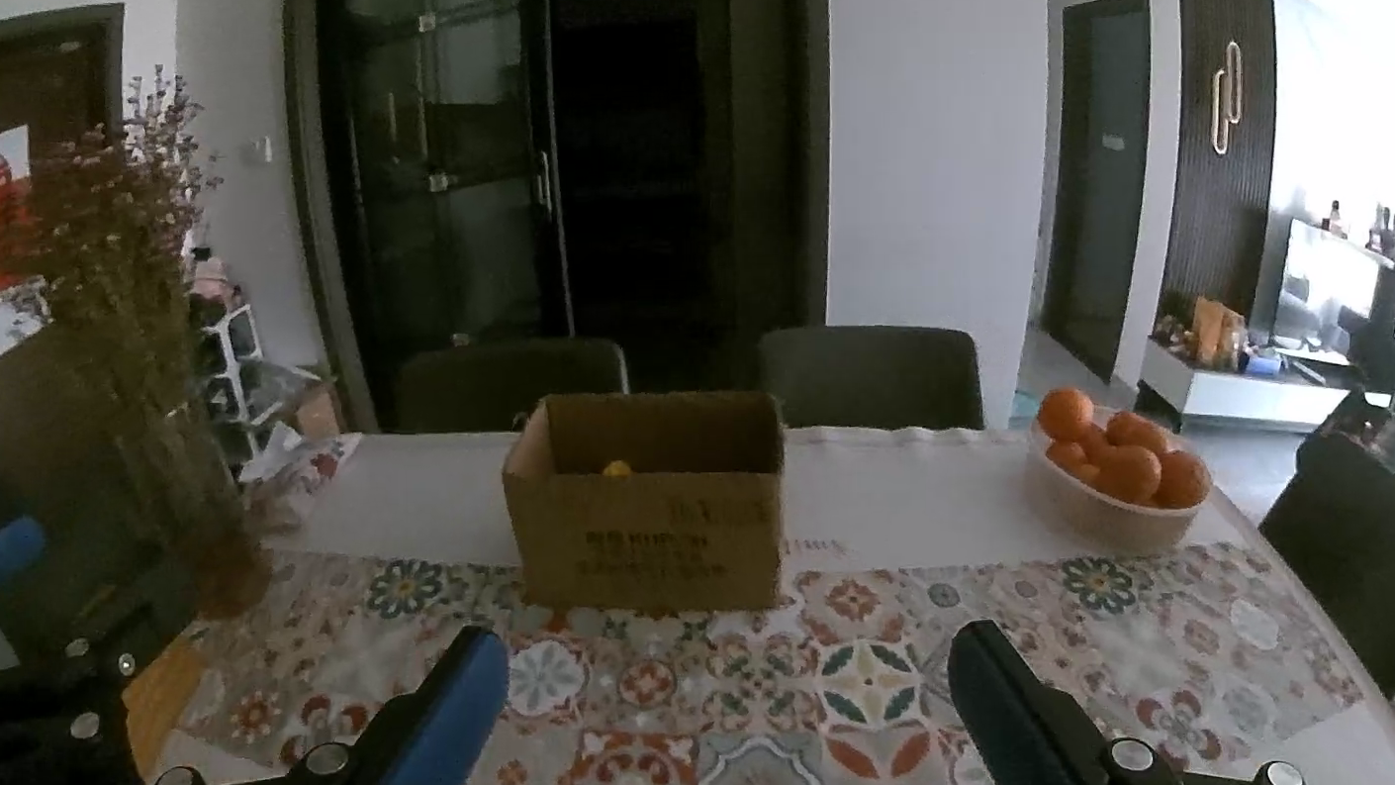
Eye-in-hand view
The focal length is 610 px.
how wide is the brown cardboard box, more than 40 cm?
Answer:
no
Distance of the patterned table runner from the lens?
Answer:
45.7 cm
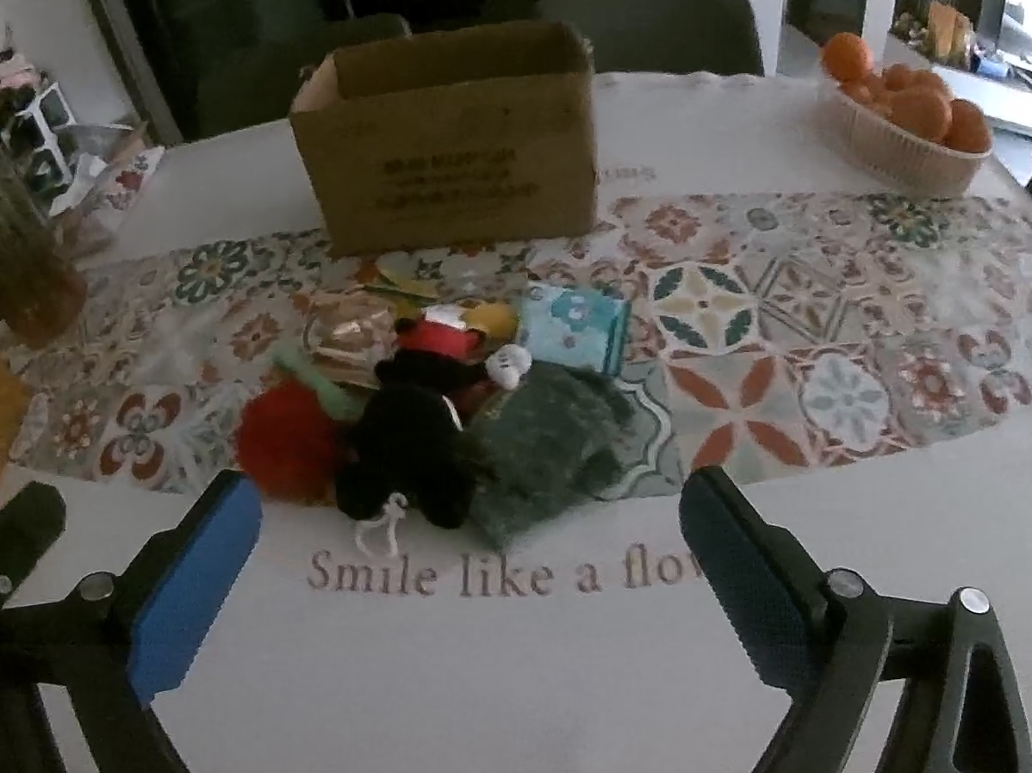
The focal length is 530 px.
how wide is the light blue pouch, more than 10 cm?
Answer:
no
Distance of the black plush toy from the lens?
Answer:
28.4 cm
